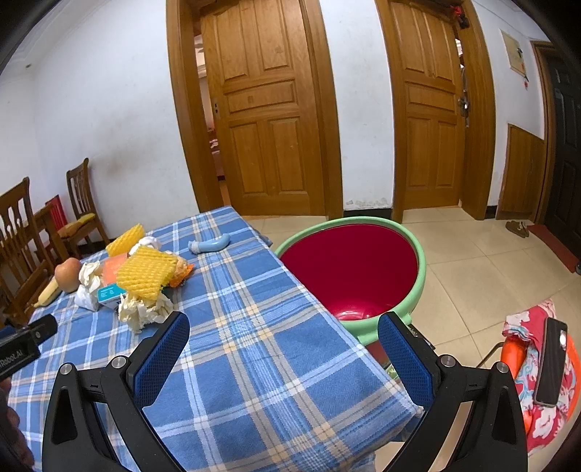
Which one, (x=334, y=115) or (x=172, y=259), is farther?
(x=334, y=115)

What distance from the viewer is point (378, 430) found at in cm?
11.2

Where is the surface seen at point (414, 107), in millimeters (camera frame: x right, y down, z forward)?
(952, -1040, 1203)

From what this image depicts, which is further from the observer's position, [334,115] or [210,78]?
[210,78]

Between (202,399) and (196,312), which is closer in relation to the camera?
(202,399)

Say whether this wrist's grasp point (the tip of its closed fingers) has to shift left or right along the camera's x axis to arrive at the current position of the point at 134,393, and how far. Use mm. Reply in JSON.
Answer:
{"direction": "left", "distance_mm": 52}

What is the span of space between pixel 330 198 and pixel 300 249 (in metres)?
1.074

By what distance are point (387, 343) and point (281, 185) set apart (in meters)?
1.656

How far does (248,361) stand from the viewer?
0.185 meters

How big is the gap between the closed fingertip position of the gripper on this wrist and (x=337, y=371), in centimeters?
8.7

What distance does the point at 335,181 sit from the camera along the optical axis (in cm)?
133.9

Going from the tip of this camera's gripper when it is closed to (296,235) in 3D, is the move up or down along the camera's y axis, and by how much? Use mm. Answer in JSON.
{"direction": "up", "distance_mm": 60}

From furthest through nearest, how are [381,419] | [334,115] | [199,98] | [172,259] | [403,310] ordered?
[199,98] → [334,115] → [172,259] → [403,310] → [381,419]

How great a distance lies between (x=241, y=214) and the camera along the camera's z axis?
1867 millimetres

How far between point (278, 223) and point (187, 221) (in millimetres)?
1210

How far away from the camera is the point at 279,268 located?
30.2cm

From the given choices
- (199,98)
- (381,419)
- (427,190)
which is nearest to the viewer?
(381,419)

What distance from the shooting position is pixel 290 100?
1.278 meters

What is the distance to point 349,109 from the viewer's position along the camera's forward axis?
1.091m

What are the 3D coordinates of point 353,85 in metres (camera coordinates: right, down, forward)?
(0.394, -0.947, 1.004)

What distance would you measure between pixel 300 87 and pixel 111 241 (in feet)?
6.800

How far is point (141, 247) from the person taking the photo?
0.803ft

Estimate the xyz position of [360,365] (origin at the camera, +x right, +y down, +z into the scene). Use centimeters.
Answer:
(6.4, 10.0, 16.5)

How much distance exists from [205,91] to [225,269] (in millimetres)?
1758

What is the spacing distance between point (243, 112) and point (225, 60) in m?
0.479

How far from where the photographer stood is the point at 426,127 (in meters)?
1.288

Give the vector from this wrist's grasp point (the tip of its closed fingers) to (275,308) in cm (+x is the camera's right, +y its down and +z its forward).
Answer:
(-1.2, 2.9, 11.2)
